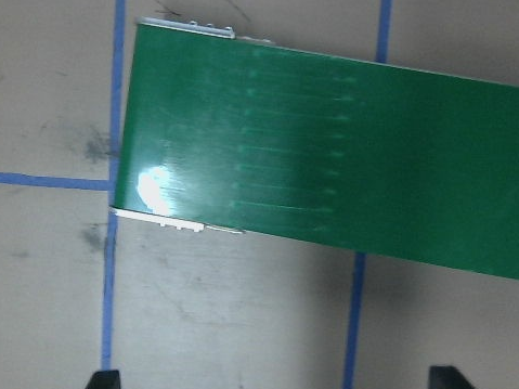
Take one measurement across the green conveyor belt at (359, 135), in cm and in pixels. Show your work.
Physical size: about 14.7 cm
Endpoints: (341, 247), (372, 63)
Size in the image = sqrt((372 - 341)^2 + (247 - 63)^2) = 187 px
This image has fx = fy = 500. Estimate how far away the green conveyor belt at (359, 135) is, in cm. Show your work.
Distance from the camera = focal length * physical size / size in the image = 500 * 14.7 / 187 = 39.3 cm
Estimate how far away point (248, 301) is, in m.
0.490
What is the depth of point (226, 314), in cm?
49.3
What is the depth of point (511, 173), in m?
0.394
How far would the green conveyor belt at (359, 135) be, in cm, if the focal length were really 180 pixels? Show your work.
Distance from the camera = focal length * physical size / size in the image = 180 * 14.7 / 187 = 14.1 cm
